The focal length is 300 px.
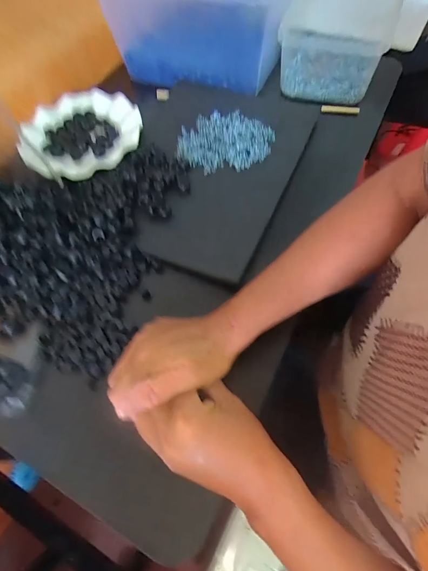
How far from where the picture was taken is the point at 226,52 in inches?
19.75

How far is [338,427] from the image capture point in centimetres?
32.2

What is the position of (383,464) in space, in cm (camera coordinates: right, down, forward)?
(12.6, 13.4, 22.7)

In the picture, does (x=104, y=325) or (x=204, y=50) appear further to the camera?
(x=204, y=50)

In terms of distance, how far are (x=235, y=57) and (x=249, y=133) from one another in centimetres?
15.8

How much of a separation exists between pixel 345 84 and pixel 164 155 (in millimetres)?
341

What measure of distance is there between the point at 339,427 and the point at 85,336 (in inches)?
11.19

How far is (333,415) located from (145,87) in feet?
2.043

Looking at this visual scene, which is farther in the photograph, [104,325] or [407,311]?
[104,325]

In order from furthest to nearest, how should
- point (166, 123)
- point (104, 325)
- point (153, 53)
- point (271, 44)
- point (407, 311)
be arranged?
point (166, 123)
point (153, 53)
point (271, 44)
point (104, 325)
point (407, 311)

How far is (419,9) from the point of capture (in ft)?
2.461

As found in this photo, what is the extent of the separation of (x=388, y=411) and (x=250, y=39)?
0.533 meters

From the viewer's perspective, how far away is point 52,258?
0.353 meters

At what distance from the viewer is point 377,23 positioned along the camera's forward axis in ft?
2.459

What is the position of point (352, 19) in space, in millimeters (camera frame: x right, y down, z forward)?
(327, -630, 721)

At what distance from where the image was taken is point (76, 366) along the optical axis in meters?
0.311

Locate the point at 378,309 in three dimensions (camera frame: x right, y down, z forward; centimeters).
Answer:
(14.9, 2.2, 27.5)

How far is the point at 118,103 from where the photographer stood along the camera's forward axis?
0.506 meters

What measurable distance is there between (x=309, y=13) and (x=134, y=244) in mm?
699

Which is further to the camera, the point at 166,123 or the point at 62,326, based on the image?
the point at 166,123

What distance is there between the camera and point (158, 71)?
0.566m

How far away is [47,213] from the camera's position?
0.382 meters

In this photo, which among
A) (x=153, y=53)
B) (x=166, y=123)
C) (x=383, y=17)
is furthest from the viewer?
(x=383, y=17)
